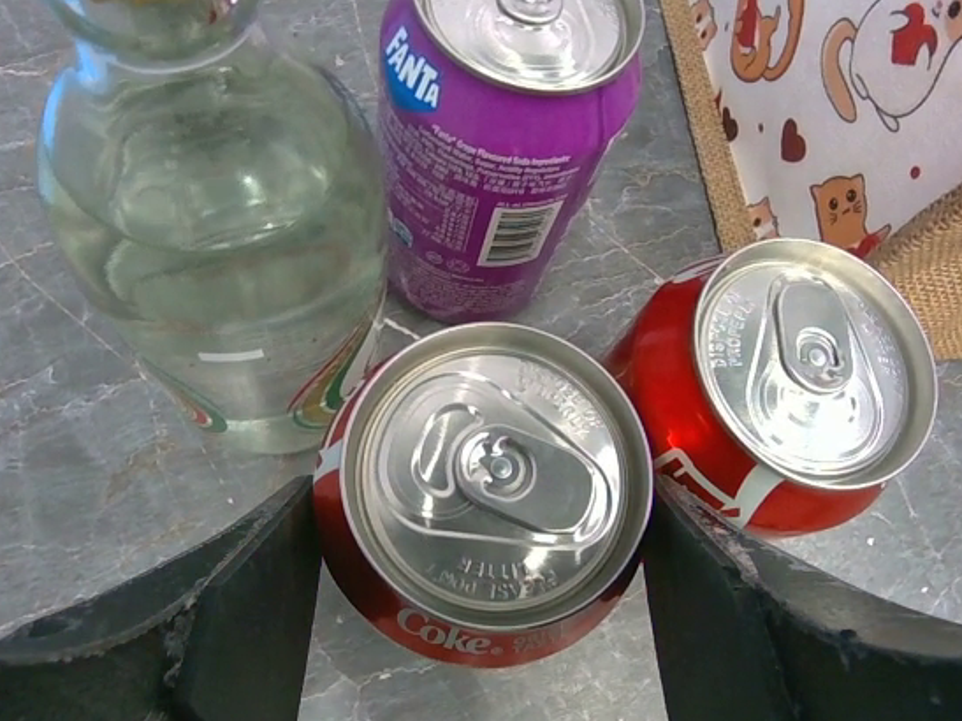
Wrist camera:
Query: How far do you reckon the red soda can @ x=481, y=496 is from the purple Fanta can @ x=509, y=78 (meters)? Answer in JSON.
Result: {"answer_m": 0.090}
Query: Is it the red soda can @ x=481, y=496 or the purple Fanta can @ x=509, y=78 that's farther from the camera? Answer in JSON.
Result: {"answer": "purple Fanta can"}
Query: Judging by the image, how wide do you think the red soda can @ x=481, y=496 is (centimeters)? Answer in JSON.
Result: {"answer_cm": 5.8}
